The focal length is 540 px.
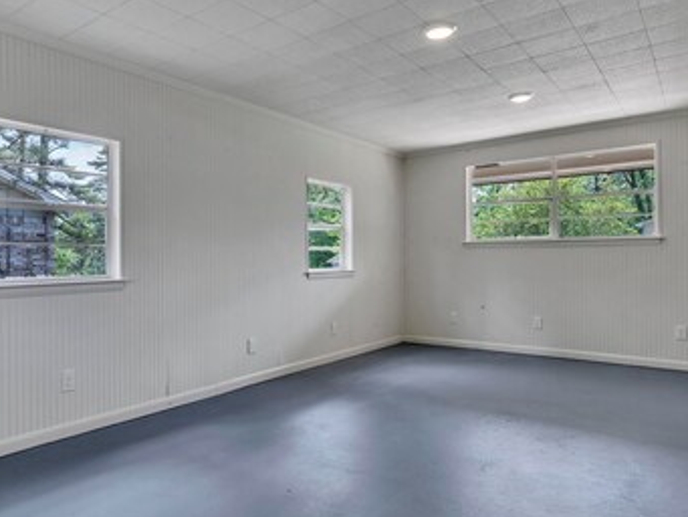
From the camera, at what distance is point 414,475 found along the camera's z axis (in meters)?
3.07

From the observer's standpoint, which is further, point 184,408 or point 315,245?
point 315,245

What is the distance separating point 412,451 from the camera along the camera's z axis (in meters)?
3.45

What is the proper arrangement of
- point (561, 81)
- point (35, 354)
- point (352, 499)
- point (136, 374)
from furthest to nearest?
point (561, 81) → point (136, 374) → point (35, 354) → point (352, 499)

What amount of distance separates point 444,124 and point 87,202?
12.6ft

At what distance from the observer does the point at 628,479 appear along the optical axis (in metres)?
3.14

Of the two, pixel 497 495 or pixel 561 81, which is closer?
pixel 497 495

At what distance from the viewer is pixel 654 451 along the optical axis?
360 cm

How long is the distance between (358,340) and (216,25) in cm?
433

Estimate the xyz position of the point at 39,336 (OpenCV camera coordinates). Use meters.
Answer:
(-1.97, 0.50, 3.31)

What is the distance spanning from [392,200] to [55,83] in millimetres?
4769

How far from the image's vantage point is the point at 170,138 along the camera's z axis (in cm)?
422

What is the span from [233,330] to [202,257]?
29.8 inches

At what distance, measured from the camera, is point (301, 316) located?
5.74 metres

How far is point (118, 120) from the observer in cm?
380

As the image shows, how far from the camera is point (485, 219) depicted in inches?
282

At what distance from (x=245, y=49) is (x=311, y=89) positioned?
1.04m

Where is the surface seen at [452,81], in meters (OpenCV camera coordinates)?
(0.86, -1.45, 4.54)

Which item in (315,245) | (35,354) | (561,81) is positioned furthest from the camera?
(315,245)

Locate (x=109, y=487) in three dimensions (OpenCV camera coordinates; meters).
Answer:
(-1.23, 1.20, 2.75)

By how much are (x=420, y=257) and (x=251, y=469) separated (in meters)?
4.89

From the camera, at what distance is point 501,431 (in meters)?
3.89

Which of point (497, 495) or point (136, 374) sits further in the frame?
point (136, 374)
